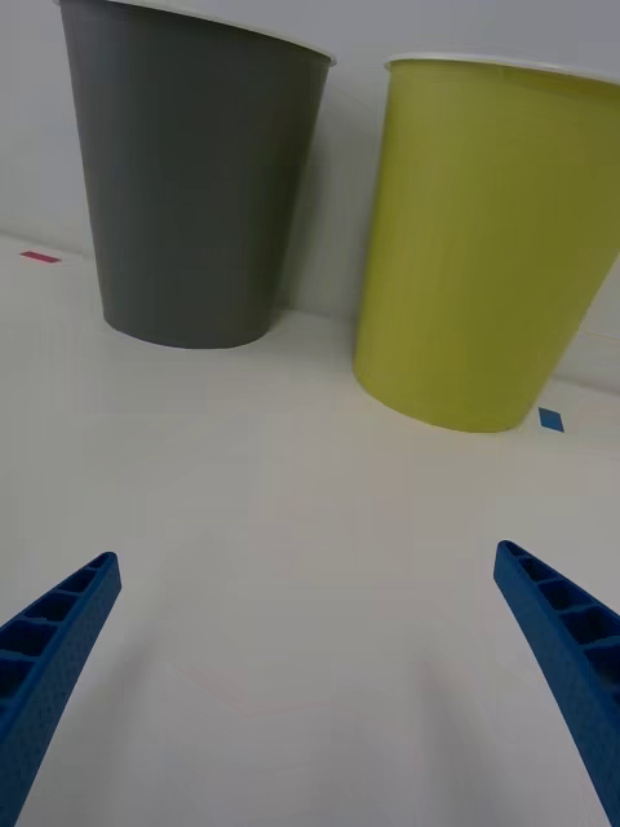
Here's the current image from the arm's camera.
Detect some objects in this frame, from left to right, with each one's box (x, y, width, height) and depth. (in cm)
- dark gray paper cup: [61, 0, 271, 348], 33.8 cm
- yellow-green paper cup: [354, 56, 266, 376], 30.5 cm

